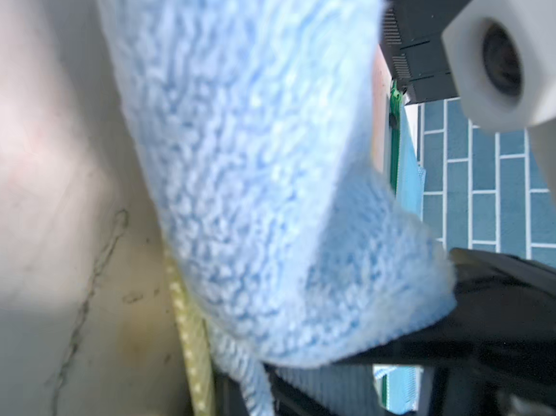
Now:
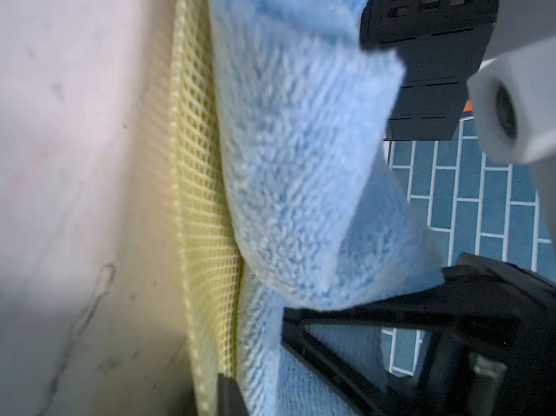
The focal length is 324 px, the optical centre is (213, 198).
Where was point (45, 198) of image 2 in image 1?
[62, 150]
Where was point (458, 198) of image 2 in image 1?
[499, 156]
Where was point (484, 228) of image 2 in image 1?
[532, 185]
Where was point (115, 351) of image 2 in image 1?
[137, 285]
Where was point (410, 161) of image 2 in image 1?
[442, 124]
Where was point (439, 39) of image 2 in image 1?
out of view
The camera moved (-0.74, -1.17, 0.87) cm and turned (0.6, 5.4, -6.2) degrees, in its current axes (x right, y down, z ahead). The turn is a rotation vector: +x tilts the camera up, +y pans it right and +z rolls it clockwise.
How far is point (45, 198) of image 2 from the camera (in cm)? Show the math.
Match in image 1: (62, 150)
Lens distortion: small
Without the rotation = (62, 150) rotated by (-0.6, -5.4, 6.2) degrees = (30, 133)
Disparity in y = 133 - 198 = -65 px
Pixels from centre = 133 - 198 = -65 px
Depth = (focal length · move down - pixels from centre · move ahead) / disparity = (324 · (-1.17) - (-65) · 0.87) / (-65) = (-379.08 - (-56.55)) / (-65) = -322.53 / (-65) = 5.0 cm
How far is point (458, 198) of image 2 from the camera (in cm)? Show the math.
Match in image 1: (499, 156)
Lens distortion: small
Without the rotation = (499, 156) rotated by (-0.6, -5.4, 6.2) degrees = (451, 190)
Disparity in y = 190 - 198 = -8 px, too small to triangulate
Depth by eye ≈ 65.9 cm
